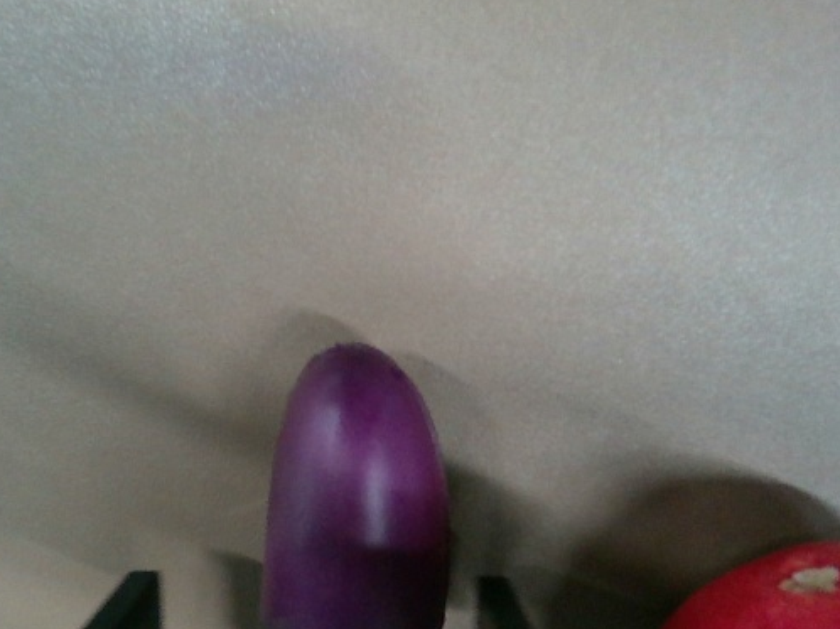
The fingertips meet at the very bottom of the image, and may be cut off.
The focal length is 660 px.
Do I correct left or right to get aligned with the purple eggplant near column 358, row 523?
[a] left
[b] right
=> [b]
